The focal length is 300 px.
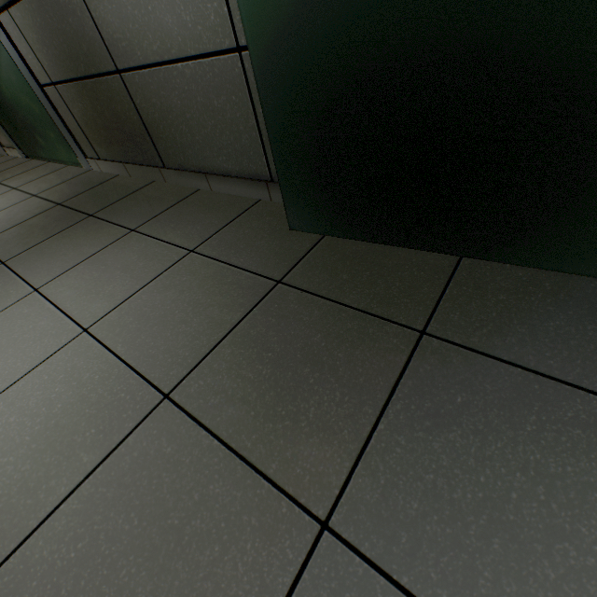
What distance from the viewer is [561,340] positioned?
713 millimetres

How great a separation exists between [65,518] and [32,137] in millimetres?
3748

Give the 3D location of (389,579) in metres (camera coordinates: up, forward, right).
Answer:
(-0.45, 0.48, 0.15)

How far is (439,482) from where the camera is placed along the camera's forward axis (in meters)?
0.56

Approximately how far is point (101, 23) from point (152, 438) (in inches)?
74.8

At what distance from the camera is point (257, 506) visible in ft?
1.91

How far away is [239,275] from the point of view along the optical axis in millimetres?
1126

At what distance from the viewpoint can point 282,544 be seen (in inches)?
21.0

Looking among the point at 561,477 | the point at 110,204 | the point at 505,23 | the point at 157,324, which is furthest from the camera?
the point at 110,204

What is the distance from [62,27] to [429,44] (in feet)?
6.76

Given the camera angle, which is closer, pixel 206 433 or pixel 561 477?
pixel 561 477

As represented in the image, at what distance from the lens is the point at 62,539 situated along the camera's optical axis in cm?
60

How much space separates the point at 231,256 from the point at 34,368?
0.75 metres

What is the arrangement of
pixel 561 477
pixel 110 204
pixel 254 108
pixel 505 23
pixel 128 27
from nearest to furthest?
pixel 561 477 < pixel 505 23 < pixel 254 108 < pixel 128 27 < pixel 110 204

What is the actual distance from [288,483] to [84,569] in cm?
41

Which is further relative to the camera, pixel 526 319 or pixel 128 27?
pixel 128 27

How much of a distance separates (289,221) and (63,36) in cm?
177

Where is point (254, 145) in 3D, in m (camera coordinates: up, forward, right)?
(0.70, 1.38, -0.20)

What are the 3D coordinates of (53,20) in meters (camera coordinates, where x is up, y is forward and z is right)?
(1.51, 1.62, -1.33)

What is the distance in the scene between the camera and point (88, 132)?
87.7 inches

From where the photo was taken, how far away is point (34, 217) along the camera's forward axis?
6.52ft

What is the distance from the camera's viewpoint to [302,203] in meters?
1.11

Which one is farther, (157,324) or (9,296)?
(9,296)
